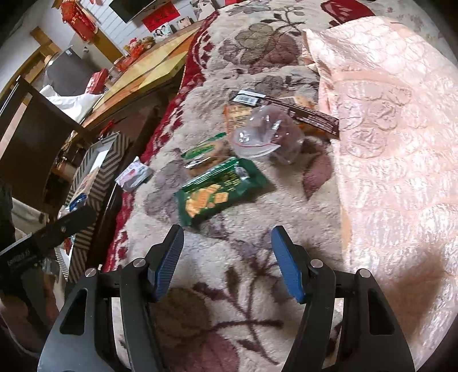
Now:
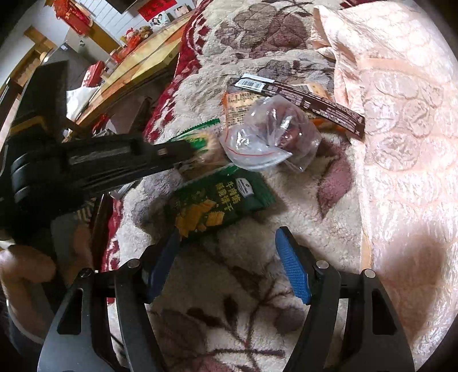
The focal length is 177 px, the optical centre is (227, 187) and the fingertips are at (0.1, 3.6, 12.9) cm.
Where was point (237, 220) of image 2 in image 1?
[238, 199]
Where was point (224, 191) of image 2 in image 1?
[227, 177]
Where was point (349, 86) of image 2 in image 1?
[330, 96]
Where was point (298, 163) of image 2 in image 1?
[286, 156]
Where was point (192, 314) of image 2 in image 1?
[197, 289]
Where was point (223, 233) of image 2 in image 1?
[226, 211]
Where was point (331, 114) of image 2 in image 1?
[312, 120]
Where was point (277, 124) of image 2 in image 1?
[270, 126]
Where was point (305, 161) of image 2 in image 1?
[292, 155]
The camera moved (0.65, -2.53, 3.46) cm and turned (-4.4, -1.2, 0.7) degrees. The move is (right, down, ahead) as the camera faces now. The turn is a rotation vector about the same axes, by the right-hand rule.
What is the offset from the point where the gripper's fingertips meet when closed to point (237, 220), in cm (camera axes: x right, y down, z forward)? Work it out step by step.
In image 1: (238, 199)
Lens distortion: small
With the camera's turn undone = (238, 199) rotated by (4.4, 1.2, -0.7) degrees = (242, 185)
Parallax in y = 185 - 220 = -35 px
Pixels from centre = 185 - 187 = -2 px
Depth = (focal length * move down - pixels from centre * move ahead) / parallax = (177 * (-2.53) - (-2) * 3.46) / (-35) = (-447.81 - (-6.92)) / (-35) = -440.89 / (-35) = 12.6 cm
Right of the camera = (x - centre x) * depth / focal length = (237 - 227) * 12.6 / 177 = 0.7 cm
Down from the camera = (y - centre y) * depth / focal length = (220 - 187) * 12.6 / 177 = 2.3 cm
Offset = (right, down, depth) - fingertips = (0.7, 2.3, 12.6) - (0.1, 3.6, 12.9) = (0.6, -1.3, -0.3) cm
Between the fingers? maybe
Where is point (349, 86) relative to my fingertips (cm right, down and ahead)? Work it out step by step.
In image 1: (330, 96)
Lens distortion: too large to triangulate
Depth: about 12.5 cm
Right of the camera: about 12.5 cm
Down from the camera: about -10.3 cm
Offset = (right, down, depth) - fingertips = (12.5, -10.3, 12.5) - (0.1, 3.6, 12.9) = (12.4, -13.9, -0.4) cm
Between the fingers? no
